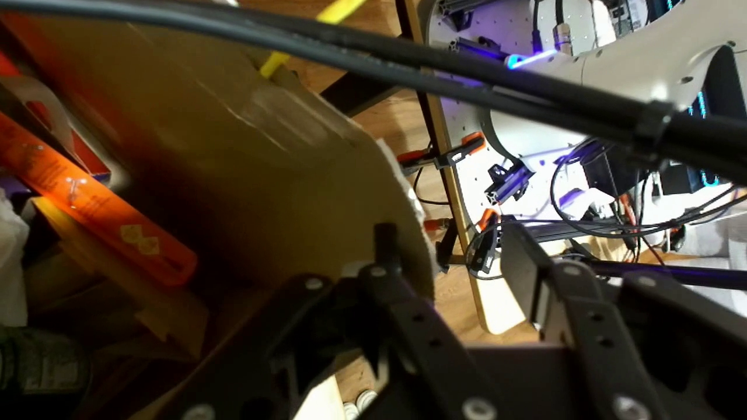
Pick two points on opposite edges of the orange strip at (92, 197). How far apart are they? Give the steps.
True span ≈ 2.6 cm
Opposite edges: (76, 220), (102, 185)
Apparent span = sqrt((102 - 76)^2 + (220 - 185)^2) = 44 px
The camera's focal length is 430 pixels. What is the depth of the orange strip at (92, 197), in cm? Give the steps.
Distance = focal length * true span / apparent span = 430 * 2.6 / 44 = 25.4 cm
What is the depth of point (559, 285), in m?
0.120
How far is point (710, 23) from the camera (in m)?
0.431
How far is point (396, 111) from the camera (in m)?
1.568
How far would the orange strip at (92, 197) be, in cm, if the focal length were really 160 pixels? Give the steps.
Distance = focal length * true span / apparent span = 160 * 2.6 / 44 = 9.5 cm
